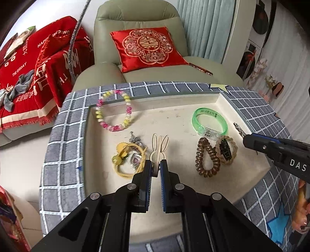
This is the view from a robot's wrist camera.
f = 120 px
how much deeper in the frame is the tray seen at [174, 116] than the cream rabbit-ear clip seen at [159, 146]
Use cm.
8.7 cm
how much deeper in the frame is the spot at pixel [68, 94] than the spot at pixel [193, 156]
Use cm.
8.1 cm
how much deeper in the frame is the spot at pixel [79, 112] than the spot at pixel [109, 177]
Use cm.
7.5 cm
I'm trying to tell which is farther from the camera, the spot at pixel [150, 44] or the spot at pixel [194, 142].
The spot at pixel [150, 44]
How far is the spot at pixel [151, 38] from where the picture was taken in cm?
58.3 cm
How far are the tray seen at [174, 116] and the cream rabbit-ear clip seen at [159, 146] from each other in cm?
10.3 cm
